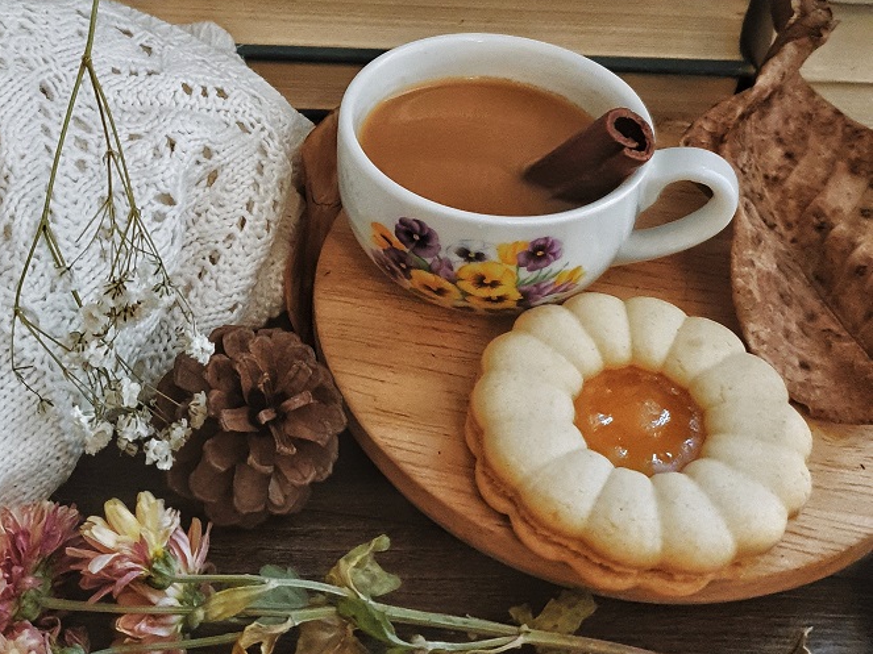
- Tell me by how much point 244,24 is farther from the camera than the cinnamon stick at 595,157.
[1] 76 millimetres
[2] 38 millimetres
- [1] 76 millimetres
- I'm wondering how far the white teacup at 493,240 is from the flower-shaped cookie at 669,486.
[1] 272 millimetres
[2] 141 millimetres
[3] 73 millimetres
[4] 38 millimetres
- [3] 73 millimetres
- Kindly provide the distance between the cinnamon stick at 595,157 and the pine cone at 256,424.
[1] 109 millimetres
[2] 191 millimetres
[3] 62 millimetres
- [1] 109 millimetres
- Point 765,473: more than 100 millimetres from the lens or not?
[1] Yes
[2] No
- [1] Yes
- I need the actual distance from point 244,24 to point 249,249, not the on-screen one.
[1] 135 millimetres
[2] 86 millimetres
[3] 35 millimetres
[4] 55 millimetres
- [2] 86 millimetres
